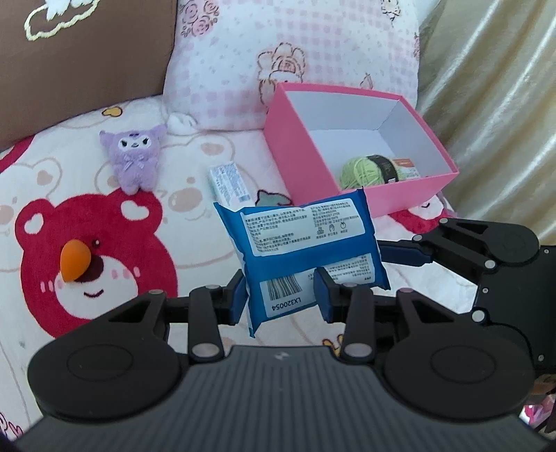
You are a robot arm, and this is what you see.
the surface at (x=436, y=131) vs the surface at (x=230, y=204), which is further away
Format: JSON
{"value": "surface at (x=436, y=131)"}
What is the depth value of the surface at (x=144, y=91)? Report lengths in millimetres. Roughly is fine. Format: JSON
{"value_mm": 389}
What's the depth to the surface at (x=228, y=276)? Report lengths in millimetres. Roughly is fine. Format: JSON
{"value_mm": 305}
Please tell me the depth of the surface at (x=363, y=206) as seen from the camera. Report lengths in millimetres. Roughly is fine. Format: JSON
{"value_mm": 183}
